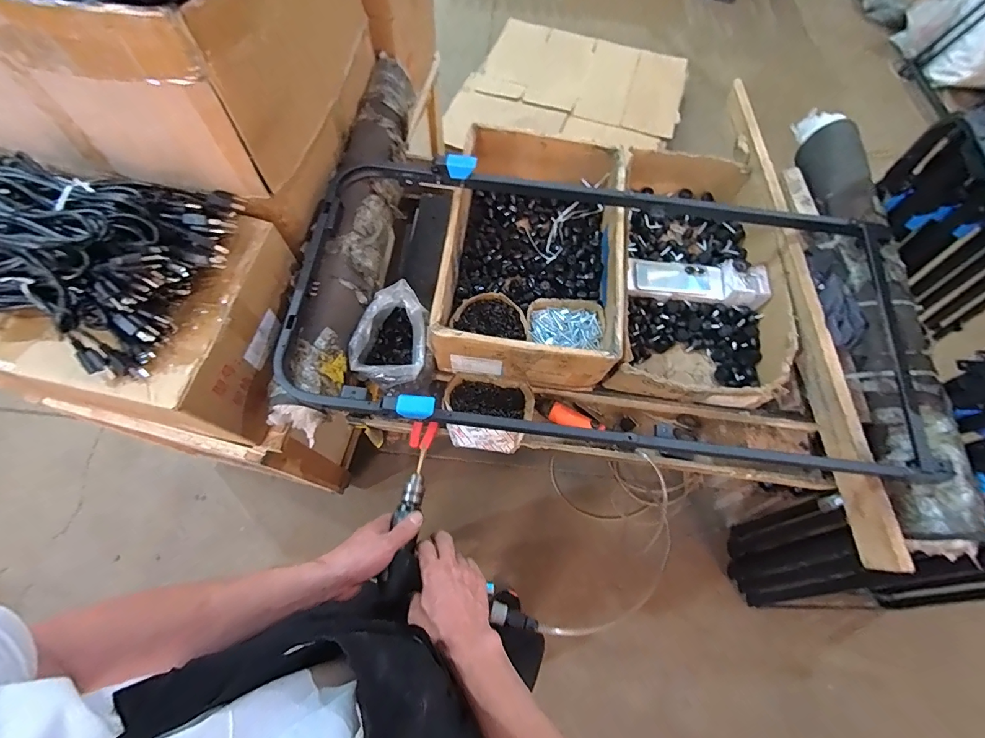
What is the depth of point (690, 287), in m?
0.905
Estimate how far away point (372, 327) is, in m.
0.774
